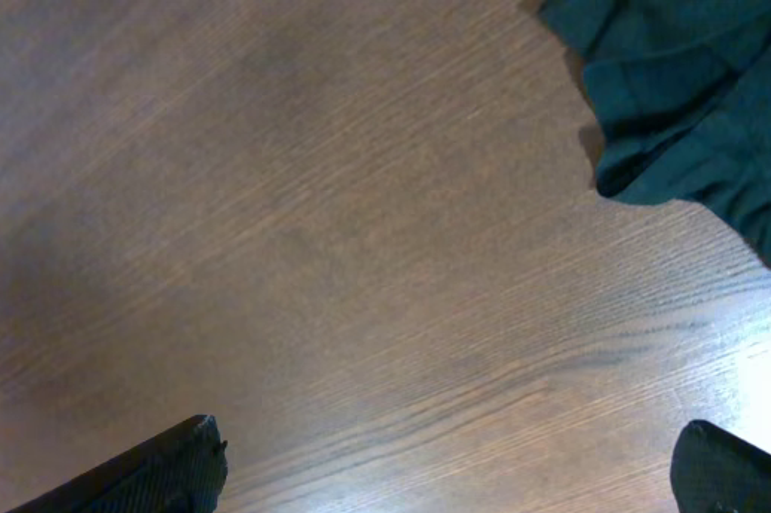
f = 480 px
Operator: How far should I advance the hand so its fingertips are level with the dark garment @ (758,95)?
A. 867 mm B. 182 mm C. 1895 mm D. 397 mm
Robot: B
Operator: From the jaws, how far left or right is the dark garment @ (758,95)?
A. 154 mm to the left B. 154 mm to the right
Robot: B
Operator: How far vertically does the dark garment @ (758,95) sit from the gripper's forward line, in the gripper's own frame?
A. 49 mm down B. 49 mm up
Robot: B
